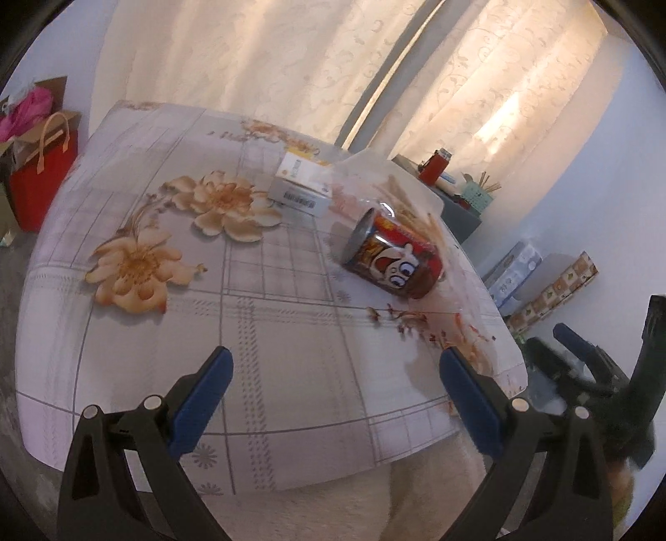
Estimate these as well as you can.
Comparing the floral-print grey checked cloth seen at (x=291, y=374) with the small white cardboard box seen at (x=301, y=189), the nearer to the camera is the floral-print grey checked cloth.
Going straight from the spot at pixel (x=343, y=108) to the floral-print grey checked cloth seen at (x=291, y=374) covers 114 cm.
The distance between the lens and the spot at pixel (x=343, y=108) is 95 cm.
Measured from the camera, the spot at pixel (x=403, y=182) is 31 cm away.
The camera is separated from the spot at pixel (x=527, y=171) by 108 cm.
